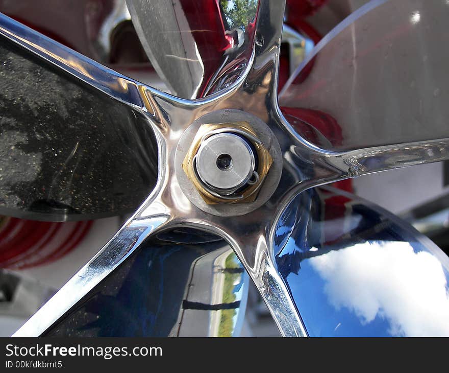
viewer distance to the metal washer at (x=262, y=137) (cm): 48
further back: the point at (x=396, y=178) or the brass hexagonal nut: point at (x=396, y=178)
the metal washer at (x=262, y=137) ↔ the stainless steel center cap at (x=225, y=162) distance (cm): 3
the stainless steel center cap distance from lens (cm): 47
